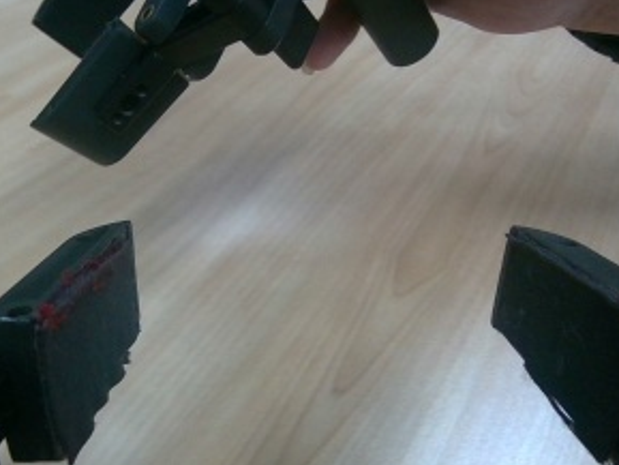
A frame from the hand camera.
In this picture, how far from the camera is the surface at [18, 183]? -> That's 251 millimetres.
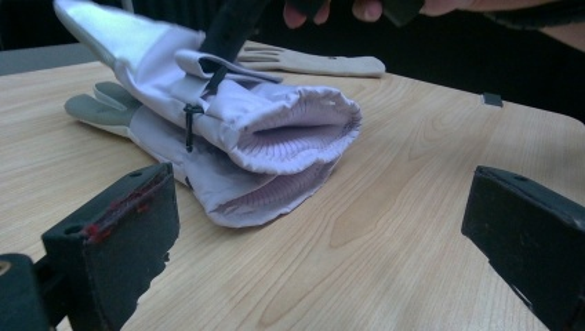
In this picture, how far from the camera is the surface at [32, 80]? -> That's 371 millimetres.
